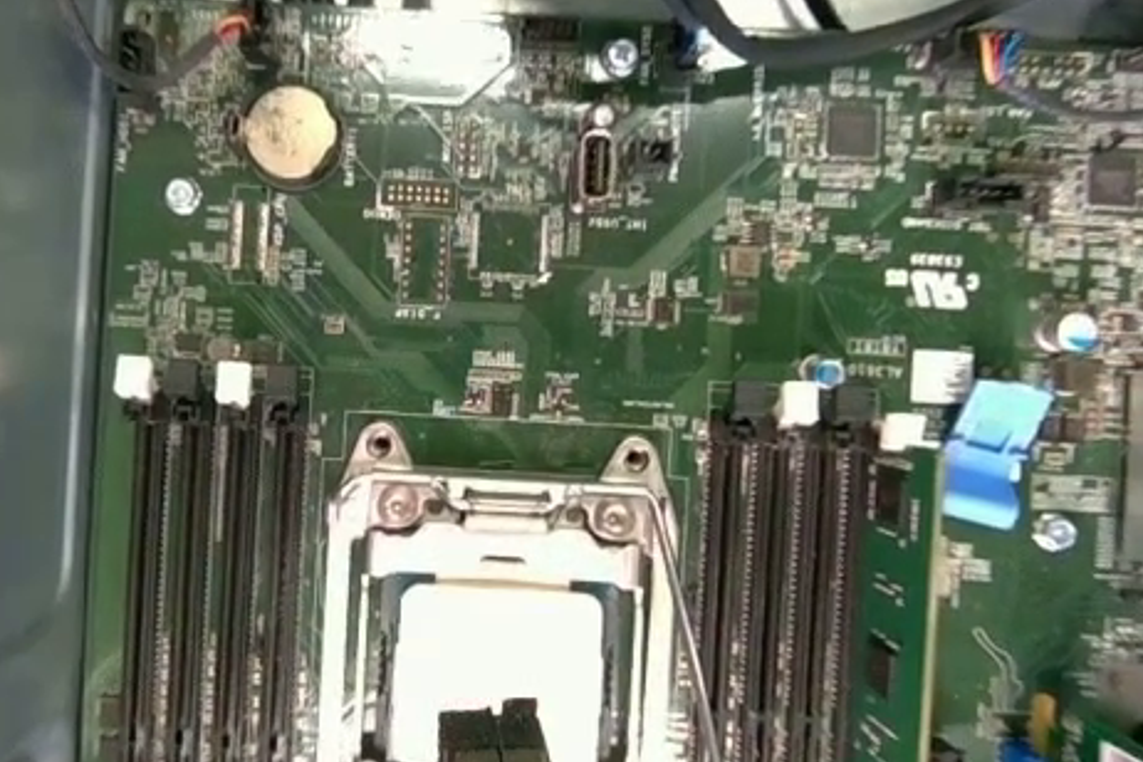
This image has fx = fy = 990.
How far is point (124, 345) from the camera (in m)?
0.216
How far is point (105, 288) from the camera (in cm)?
21.6
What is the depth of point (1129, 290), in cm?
21.3
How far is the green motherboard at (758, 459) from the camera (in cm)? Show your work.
True size ≈ 22.4 cm
Edge pixels: (98, 450), (1123, 465)
Apparent size = √((1123 − 98)² + (465 − 450)²) = 1025 px
Distance from the camera = focal length × true size / apparent size = 990 × 22.4 / 1025 = 21.6 cm
